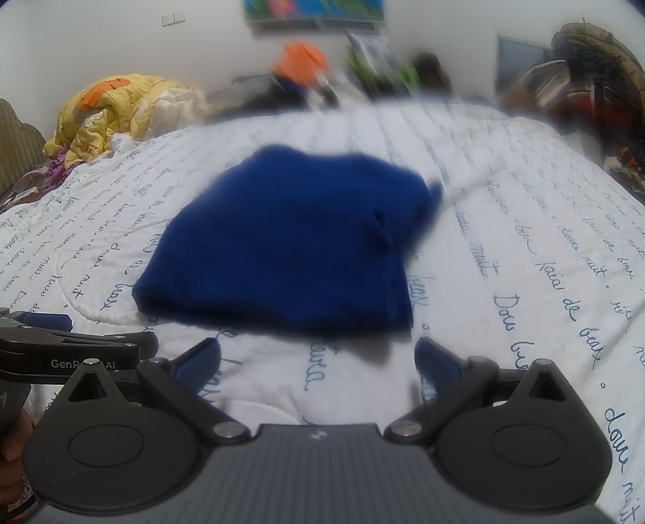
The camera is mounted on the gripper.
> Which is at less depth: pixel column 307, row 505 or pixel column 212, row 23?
Pixel column 307, row 505 is closest.
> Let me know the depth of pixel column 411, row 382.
0.158 m, roughly.
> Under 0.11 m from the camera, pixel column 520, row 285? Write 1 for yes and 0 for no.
0
